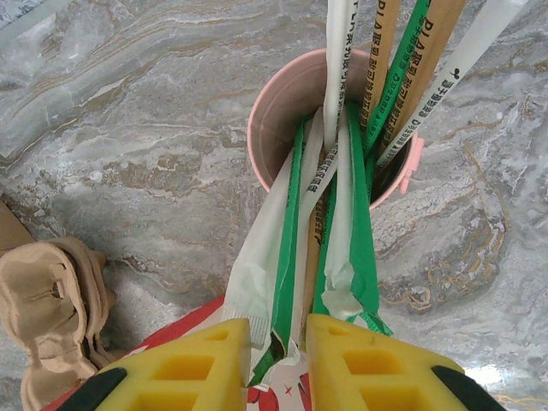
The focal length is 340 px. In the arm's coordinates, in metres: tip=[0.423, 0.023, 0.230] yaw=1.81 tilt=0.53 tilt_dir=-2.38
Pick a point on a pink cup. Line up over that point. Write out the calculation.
Pink cup: pixel (282, 103)
Spot straight below the gripper: (304, 299)
Offset right in the picture ≈ -0.027 m
Offset up in the picture ≈ 0.101 m
Picture right, in the arm's axes = (cos(yaw), sin(yaw)) = (cos(1.81), sin(1.81)) = (-0.237, 0.972)
Picture up, in the arm's axes = (-sin(yaw), cos(yaw)) = (-0.972, -0.237)
Move = offset right × picture right + offset up × picture up = -0.027 × (-0.237, 0.972) + 0.101 × (-0.972, -0.237) = (-0.092, -0.050) m
New position = tip + move = (0.423, 0.023) + (-0.092, -0.050) = (0.331, -0.027) m
Length of the move = √((-0.092)² + (-0.050)²) = 0.105 m
Lined up already (within 0.02 m)? 0.105 ≥ 0.02, so no
